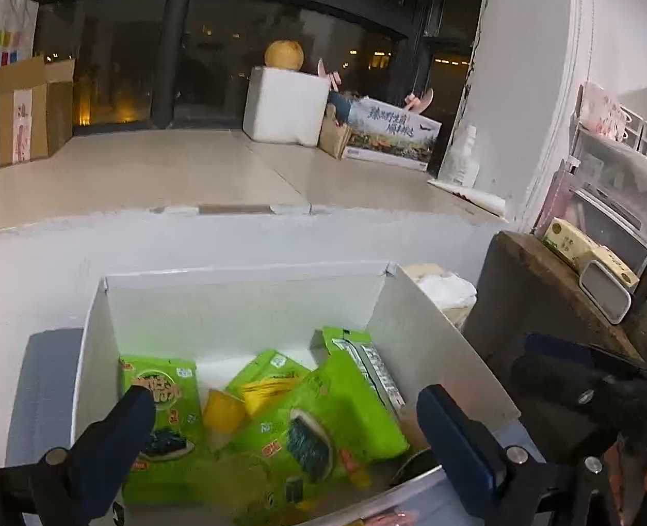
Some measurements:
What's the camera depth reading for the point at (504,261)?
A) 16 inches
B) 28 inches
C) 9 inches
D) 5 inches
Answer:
B
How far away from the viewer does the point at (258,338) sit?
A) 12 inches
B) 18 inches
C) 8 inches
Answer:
A
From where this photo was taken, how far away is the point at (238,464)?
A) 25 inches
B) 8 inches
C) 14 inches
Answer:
B
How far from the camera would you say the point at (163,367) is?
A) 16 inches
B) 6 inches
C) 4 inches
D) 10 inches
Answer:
D
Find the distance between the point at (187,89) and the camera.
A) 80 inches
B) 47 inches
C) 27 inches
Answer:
C
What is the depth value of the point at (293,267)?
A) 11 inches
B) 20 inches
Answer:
A
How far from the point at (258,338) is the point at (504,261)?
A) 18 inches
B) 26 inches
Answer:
B
